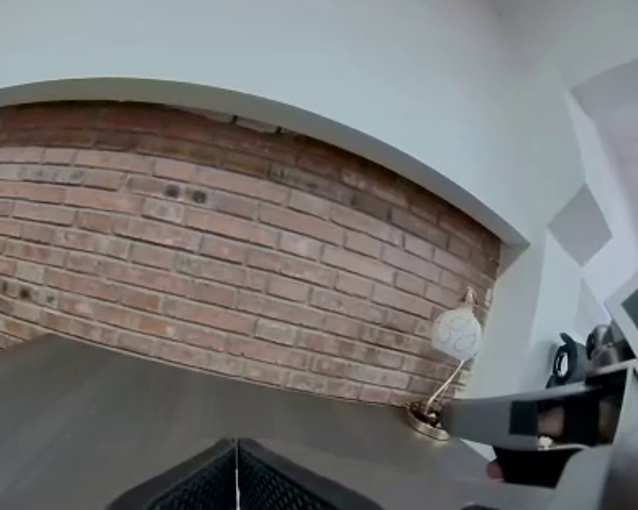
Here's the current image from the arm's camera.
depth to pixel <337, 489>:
5.6 centimeters.
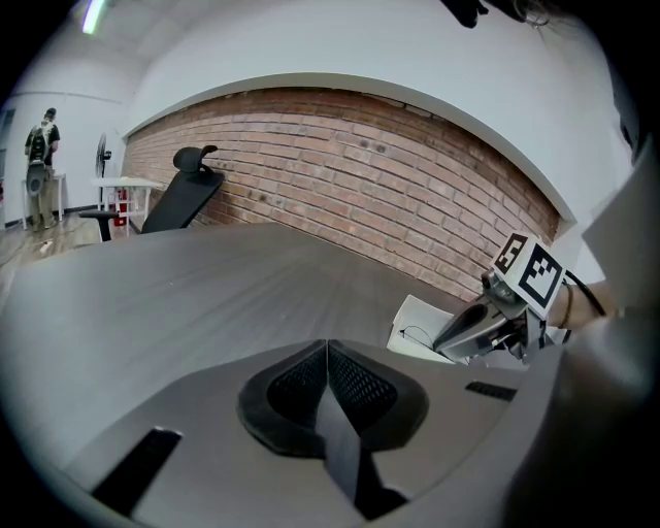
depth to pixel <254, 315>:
17.1 centimeters.
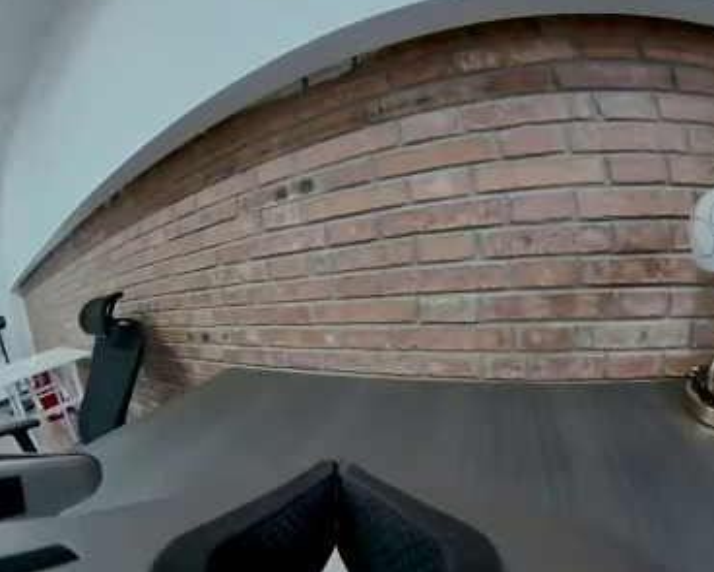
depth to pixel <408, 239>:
57.7 centimeters.
